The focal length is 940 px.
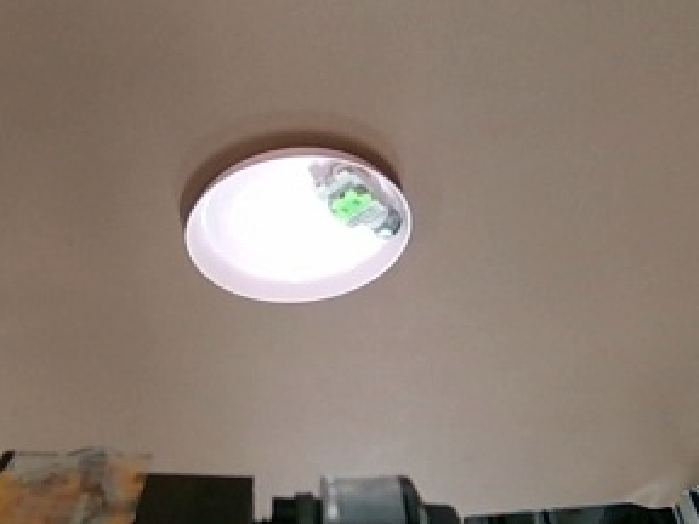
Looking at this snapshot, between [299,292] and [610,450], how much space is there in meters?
0.54

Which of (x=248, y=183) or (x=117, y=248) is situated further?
(x=117, y=248)

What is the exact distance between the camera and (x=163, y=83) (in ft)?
2.12

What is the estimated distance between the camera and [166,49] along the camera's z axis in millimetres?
622

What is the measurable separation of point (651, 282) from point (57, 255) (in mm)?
539

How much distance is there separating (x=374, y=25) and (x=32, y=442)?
0.64 metres

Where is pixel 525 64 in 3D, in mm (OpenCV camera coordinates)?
(122, -140, 671)

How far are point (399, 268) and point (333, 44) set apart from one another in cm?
26.1

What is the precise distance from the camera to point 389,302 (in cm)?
87.9

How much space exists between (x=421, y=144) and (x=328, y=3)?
0.15 m

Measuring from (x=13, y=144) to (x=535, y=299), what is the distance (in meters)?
0.49

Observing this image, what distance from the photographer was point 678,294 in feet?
3.03

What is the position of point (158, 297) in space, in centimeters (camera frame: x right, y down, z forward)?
(-17.2, 3.1, 83.5)

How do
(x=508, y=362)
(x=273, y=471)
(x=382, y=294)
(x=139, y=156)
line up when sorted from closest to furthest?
(x=139, y=156), (x=382, y=294), (x=508, y=362), (x=273, y=471)

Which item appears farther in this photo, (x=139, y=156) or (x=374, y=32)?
(x=139, y=156)

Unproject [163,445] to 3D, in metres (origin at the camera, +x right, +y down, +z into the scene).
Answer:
(-0.210, 0.205, 1.051)

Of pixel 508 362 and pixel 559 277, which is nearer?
pixel 559 277

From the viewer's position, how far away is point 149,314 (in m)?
0.85

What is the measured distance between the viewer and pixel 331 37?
24.79 inches

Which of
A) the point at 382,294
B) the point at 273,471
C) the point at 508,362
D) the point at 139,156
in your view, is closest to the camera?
the point at 139,156

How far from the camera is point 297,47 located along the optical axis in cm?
63.4

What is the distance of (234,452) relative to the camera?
107.8 centimetres

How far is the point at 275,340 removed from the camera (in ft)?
2.99
